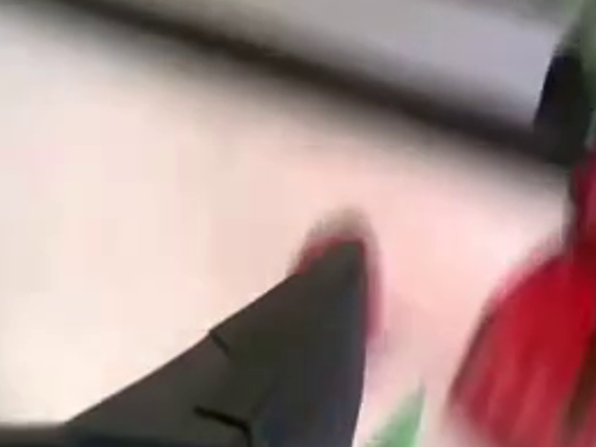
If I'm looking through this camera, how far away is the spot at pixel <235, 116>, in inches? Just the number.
13.2
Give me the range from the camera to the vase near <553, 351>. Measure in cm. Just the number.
21.2
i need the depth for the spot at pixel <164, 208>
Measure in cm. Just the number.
30.9
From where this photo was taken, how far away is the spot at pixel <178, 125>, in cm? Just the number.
33.4
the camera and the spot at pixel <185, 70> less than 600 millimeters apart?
Yep
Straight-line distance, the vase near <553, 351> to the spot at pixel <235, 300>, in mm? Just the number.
118
